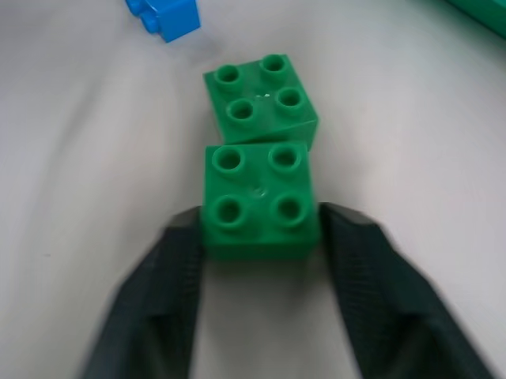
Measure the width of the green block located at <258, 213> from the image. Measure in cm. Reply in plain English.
Somewhere near 3.1 centimetres.

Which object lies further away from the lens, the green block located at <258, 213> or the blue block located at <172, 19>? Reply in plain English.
The blue block, it's more distant.

